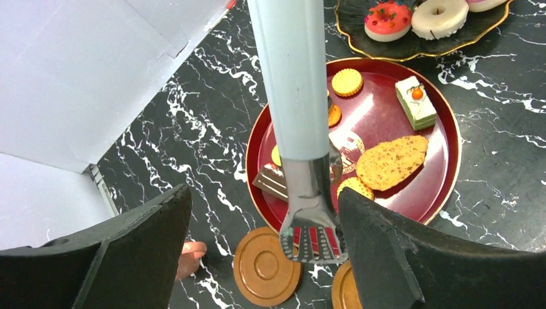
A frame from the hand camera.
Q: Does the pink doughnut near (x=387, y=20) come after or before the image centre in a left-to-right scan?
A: after
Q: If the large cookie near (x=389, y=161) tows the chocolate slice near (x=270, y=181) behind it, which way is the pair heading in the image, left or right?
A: right
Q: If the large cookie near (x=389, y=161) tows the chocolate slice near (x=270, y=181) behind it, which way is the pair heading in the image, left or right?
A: right
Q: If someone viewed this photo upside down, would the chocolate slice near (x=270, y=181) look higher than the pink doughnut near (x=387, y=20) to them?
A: yes
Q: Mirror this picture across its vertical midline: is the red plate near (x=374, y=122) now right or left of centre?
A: left
